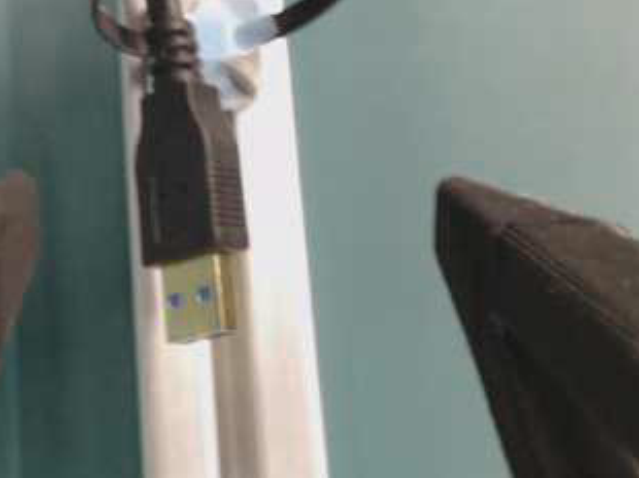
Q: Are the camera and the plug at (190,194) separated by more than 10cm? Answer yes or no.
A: yes
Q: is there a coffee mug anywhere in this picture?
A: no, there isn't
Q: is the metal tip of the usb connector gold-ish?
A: yes, it is
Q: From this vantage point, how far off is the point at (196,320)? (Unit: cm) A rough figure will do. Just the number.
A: 20
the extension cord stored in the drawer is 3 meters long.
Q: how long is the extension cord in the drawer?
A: the extension cord in the drawer is 3 meters long.
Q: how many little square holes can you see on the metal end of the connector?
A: two
